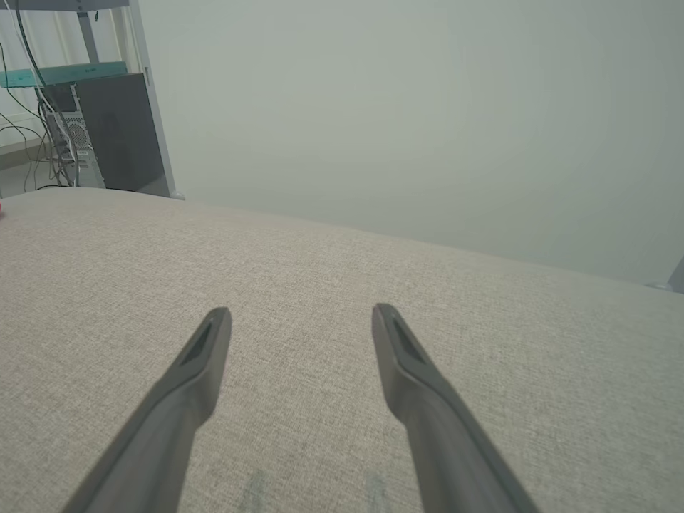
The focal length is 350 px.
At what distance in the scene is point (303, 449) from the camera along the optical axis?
14.3 centimetres

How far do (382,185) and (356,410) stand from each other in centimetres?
53.0

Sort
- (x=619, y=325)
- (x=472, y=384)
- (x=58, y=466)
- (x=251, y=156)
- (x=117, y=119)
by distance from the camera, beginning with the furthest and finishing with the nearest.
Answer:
(x=117, y=119) > (x=251, y=156) > (x=619, y=325) > (x=472, y=384) > (x=58, y=466)

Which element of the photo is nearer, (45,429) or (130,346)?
(45,429)

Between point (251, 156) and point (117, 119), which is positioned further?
point (117, 119)

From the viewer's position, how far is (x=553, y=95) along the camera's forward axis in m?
0.520

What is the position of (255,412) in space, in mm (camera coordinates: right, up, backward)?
(-41, -74, -157)

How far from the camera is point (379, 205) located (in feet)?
2.184

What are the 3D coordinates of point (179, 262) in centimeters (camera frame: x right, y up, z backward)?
(-13.5, -0.5, -27.7)

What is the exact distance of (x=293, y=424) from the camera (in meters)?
0.153

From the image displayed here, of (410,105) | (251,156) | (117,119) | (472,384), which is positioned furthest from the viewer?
(117,119)

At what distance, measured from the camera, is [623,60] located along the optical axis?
1.581ft

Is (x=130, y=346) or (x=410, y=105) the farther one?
(x=410, y=105)

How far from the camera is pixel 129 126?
129.0 centimetres

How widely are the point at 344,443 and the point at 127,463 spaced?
11.1 centimetres

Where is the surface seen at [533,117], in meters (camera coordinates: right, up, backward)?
(0.265, 0.193, -0.538)

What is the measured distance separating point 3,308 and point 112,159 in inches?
49.75

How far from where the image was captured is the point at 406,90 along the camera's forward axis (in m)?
0.574

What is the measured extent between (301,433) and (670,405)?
189mm

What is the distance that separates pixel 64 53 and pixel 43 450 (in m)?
2.354

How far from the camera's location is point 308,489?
12.8cm

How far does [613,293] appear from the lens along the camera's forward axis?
29.2 centimetres
